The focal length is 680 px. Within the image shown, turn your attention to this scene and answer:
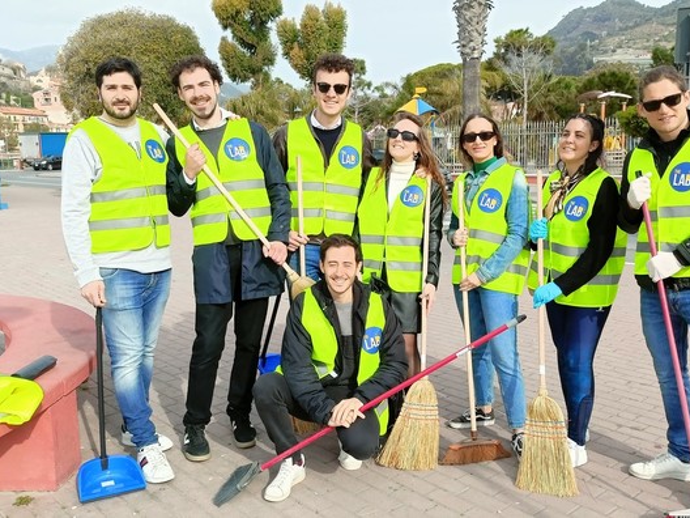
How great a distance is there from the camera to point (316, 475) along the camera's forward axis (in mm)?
3664

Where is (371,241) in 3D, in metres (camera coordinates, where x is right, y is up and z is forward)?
(0.16, 0.10, 3.92)

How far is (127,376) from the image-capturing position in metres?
3.64

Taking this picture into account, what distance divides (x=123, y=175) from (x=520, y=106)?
37.0 metres

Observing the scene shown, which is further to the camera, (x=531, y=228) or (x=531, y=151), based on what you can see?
(x=531, y=151)

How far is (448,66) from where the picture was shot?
49331 millimetres

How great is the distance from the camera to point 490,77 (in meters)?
37.8

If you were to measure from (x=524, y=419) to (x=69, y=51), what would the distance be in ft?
75.0

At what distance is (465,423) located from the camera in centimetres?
418

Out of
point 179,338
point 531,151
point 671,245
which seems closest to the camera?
point 671,245

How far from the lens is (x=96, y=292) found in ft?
10.9

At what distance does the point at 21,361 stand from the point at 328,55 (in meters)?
2.45

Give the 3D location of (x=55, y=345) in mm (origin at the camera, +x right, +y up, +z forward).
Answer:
(-1737, -522, 4134)

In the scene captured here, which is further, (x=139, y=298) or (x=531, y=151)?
(x=531, y=151)

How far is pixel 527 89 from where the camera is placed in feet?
113

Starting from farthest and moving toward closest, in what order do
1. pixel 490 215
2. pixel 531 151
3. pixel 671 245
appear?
pixel 531 151
pixel 490 215
pixel 671 245

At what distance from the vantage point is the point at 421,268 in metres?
3.85

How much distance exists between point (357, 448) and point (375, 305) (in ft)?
2.43

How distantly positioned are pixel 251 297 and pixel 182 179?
73cm

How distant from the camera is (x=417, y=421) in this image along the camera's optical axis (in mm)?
3631

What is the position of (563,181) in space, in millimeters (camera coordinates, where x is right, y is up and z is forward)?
(1167, 415, 3591)

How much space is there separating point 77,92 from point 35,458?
21.6 metres
